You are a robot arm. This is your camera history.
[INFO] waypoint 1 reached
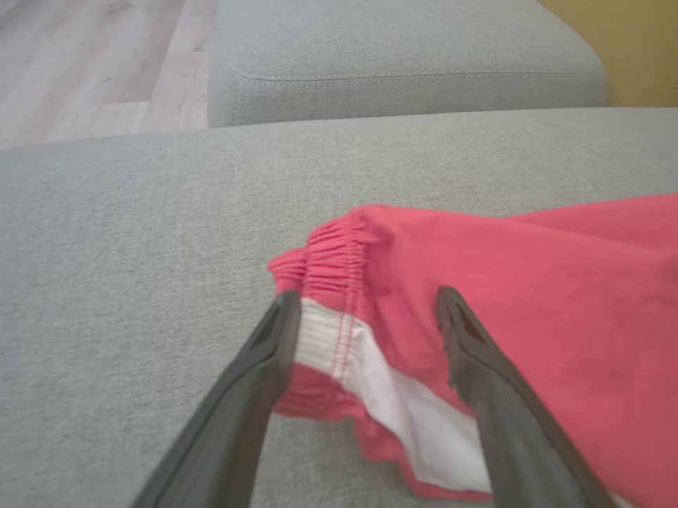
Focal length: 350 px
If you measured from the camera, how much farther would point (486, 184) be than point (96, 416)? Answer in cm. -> about 8.0 centimeters
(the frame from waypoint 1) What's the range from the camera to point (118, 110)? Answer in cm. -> about 97.2 centimeters
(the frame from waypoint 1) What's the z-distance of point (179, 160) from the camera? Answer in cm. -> about 24.3 centimeters
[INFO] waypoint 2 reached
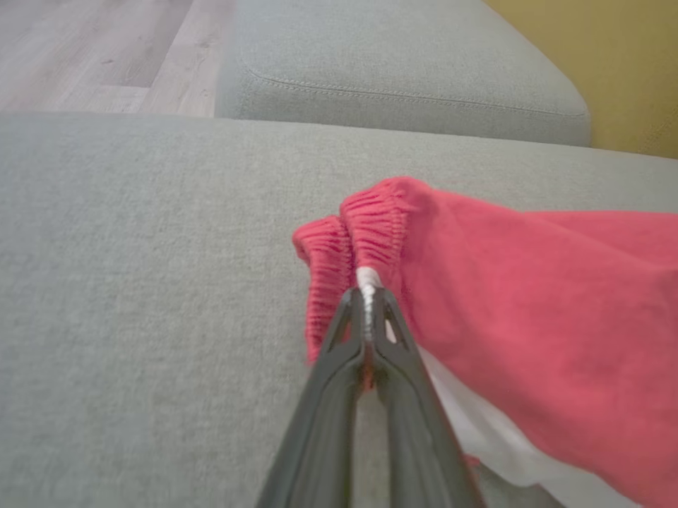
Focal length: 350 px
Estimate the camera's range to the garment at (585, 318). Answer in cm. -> about 10.5 centimeters
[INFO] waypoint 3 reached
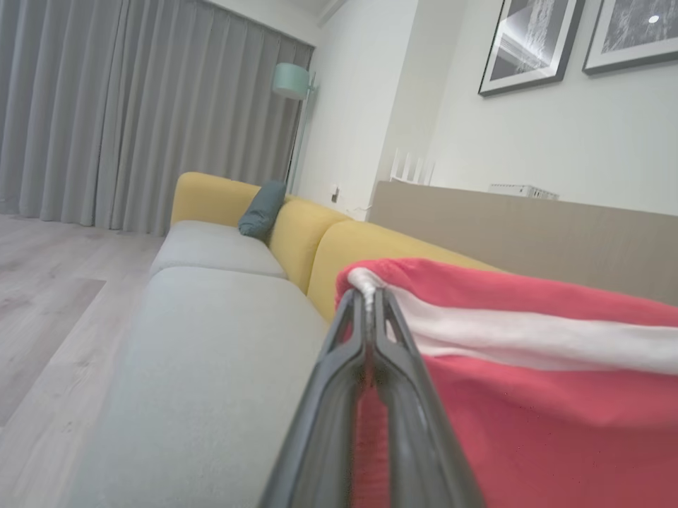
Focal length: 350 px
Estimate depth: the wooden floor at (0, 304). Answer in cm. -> about 147.2 centimeters
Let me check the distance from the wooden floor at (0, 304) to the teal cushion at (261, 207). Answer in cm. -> about 134.9 centimeters
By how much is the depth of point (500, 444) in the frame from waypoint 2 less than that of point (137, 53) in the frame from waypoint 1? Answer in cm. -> 109.2 centimeters
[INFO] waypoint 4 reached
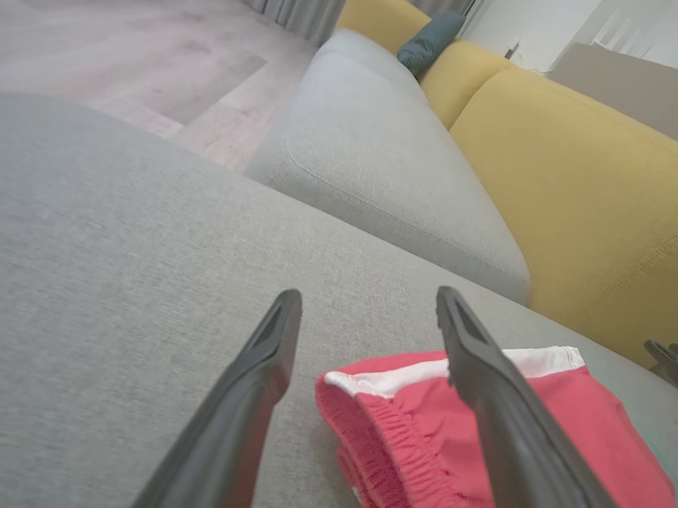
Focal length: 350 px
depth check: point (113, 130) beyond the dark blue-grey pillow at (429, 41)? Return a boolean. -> false
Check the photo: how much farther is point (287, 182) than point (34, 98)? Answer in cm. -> about 21.0 centimeters
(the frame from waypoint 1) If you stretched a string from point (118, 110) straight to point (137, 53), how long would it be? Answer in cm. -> about 36.6 centimeters
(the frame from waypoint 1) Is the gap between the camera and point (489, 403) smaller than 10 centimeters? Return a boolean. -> true
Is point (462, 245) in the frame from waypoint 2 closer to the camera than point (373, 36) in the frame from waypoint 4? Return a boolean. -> true
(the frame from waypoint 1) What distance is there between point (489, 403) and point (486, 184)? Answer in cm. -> about 17.4 centimeters
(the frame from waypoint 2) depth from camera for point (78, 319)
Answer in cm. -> about 15.2 centimeters
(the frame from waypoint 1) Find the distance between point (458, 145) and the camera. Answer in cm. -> about 24.9 centimeters
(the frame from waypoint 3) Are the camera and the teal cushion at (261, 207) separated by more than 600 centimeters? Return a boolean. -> false
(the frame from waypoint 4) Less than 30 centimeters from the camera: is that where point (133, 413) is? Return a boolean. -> true
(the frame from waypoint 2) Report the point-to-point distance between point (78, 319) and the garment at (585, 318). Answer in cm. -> about 19.8 centimeters
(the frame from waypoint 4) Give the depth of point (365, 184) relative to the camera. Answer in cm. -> about 54.6 centimeters
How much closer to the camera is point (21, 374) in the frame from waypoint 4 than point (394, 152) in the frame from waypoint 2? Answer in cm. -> 12.6 centimeters
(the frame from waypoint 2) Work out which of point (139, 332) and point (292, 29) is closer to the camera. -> point (139, 332)
